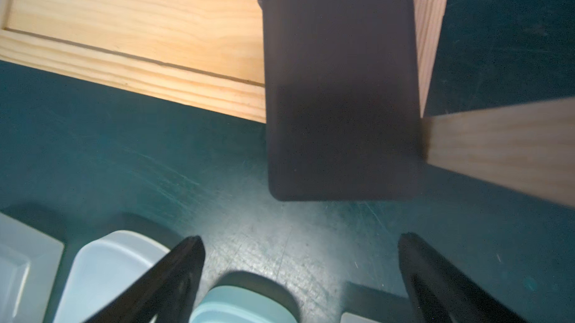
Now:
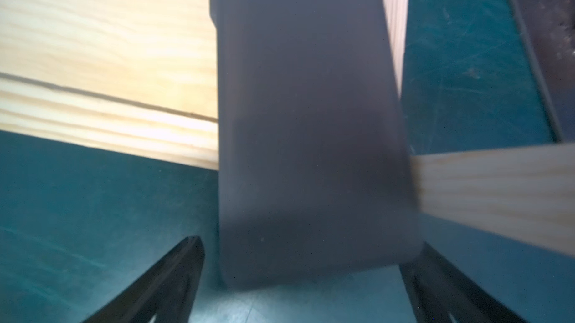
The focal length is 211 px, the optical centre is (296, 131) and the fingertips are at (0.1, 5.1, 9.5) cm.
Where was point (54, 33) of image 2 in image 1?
[156, 24]
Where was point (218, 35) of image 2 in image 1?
[264, 15]
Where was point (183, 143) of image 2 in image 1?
[243, 103]
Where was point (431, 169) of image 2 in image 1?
[438, 128]
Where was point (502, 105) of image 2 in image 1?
out of view
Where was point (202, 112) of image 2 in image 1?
[255, 80]
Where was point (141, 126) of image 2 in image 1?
[214, 89]
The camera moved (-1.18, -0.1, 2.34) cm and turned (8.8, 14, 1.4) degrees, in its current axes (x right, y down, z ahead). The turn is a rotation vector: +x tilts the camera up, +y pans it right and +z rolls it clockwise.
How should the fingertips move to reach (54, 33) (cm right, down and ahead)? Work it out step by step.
In image 1: (156, 24)
Lens distortion: small
With the camera's turn undone = (156, 24) rotated by (-8.8, -14, -1.4) degrees = (77, 48)
Parallax in x = 77 - 54 = 23 px
Pixels from centre = 77 - 296 = -219 px
Depth = (focal length * move right - pixels from centre * move ahead) / parallax = (211 * (-1.18) - (-219) * 2.34) / 23 = (-248.98 - (-512.46)) / 23 = 263.48 / 23 = 11.5 cm
Right of the camera ≈ -13.3 cm
Down from the camera ≈ -4.9 cm
From the fingertips = (right, down, depth) - fingertips = (-13.3, -4.9, 11.5) - (0.1, 5.1, 9.5) = (-13.4, -10.0, 2.0) cm
Between the fingers? no
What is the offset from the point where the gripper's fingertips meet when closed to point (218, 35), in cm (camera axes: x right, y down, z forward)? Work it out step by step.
In image 1: (264, 15)
Lens distortion: small, but non-square pixels can throw off triangulation
Depth ≈ 9.3 cm
Right of the camera ≈ -3.4 cm
Down from the camera ≈ -3.9 cm
From the fingertips = (right, down, depth) - fingertips = (-3.4, -3.9, 9.3) - (0.1, 5.1, 9.5) = (-3.5, -9.0, -0.2) cm
Between the fingers? no
